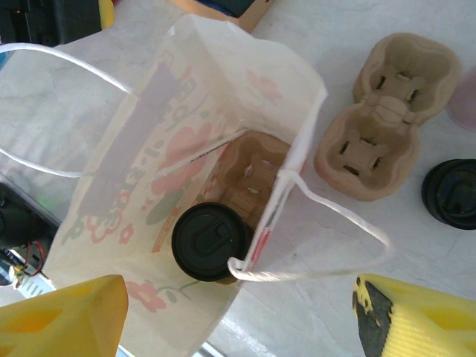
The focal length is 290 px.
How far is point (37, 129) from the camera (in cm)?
52.6
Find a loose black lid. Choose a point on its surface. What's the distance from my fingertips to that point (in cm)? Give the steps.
Where the fingertips would meet: at (239, 289), depth ≈ 9.3 cm
Loose black lid: at (453, 193), depth ≈ 38.3 cm
Forward = object depth − fingertip depth = 38.3 − 9.3 = 29.0 cm
Right of the fingertips ≈ 28.8 cm
Down from the fingertips ≈ -1.6 cm
Distance = √(forward² + right² + down²) = √(29.0² + 28.8² + (-1.6)²) = 40.9 cm
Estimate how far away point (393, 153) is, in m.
0.367
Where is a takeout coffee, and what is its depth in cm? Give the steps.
Location: (210, 241)
Edges: (185, 272), (232, 209)
Span in the image = √((232 − 185)² + (272 − 209)²) = 79 px
True span ≈ 8.7 cm
Depth = focal length × true span ÷ span in the image = 290 × 8.7 ÷ 79 = 31.9 cm
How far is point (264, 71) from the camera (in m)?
0.231
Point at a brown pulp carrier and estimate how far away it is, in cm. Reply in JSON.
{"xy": [252, 173], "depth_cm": 45.2}
